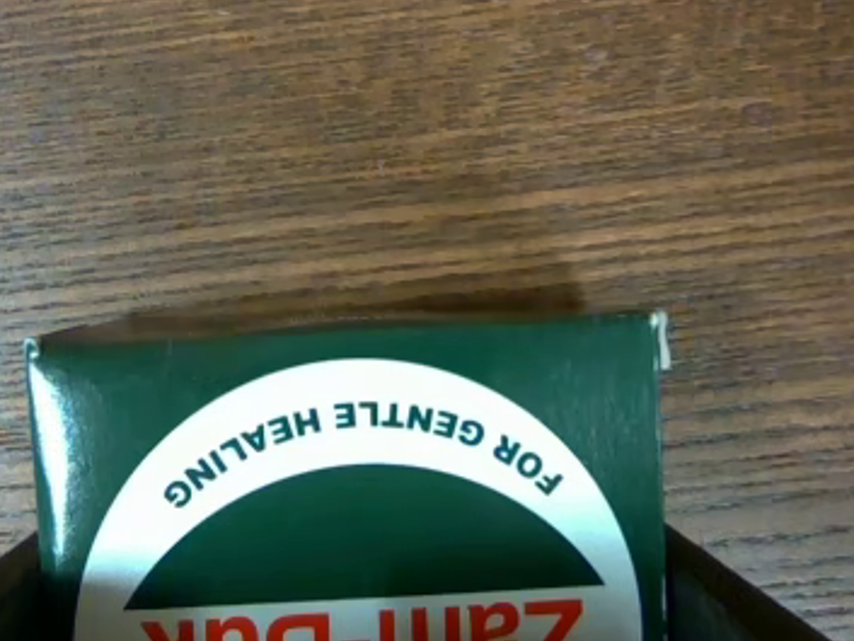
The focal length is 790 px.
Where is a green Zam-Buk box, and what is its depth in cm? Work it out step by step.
Pixel: (354, 518)
Edges: (39, 509), (659, 509)
Size in pixels = 659 - 39 = 620 px
Physical size ~ 6.2 cm
Distance from the camera = focal length * physical size / size in pixels = 790 * 6.2 / 620 = 7.9 cm
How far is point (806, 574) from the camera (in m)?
0.106
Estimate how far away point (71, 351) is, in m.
0.079
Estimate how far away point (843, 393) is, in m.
0.107
